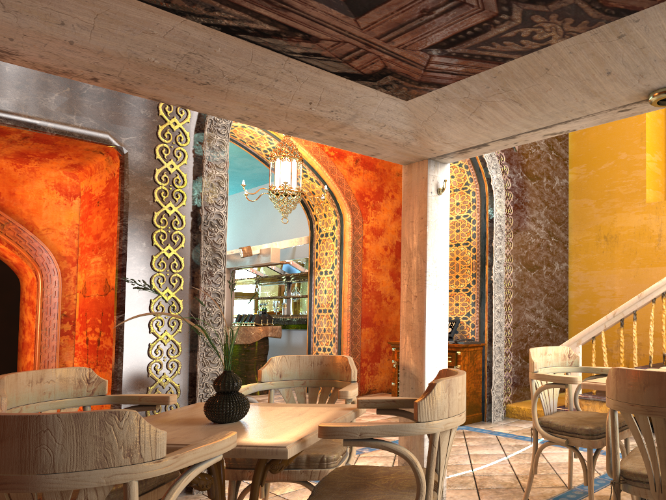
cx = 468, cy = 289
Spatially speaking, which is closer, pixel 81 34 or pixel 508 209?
pixel 81 34

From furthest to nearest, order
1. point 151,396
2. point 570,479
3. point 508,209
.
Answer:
point 508,209
point 570,479
point 151,396

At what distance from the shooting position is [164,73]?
7.66ft

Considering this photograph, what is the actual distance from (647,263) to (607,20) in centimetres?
636

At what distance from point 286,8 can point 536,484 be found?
3.96m

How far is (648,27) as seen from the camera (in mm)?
2134

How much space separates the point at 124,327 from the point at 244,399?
226 cm

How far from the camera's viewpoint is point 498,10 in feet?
6.72

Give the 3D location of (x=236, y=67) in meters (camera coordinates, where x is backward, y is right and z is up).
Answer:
(-2.40, -1.01, 0.96)

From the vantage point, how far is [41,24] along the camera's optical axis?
196cm

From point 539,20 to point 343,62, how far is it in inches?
35.2

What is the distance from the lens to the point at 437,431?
2.27 meters

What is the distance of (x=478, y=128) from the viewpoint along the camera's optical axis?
3.07 metres

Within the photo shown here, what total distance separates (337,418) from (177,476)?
1038 millimetres

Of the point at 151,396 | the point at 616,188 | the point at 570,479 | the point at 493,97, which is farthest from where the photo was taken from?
the point at 616,188

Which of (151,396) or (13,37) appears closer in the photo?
(13,37)

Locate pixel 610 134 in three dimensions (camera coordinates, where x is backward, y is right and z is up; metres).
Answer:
(-8.57, 2.18, 2.40)

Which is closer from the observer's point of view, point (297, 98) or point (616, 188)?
point (297, 98)

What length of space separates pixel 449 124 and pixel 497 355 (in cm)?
469

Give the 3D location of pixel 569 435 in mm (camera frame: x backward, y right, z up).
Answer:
(-3842, 731, -1008)

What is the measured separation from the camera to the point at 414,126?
3.16m

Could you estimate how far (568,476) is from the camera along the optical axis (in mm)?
4528

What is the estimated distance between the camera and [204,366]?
4.54 metres
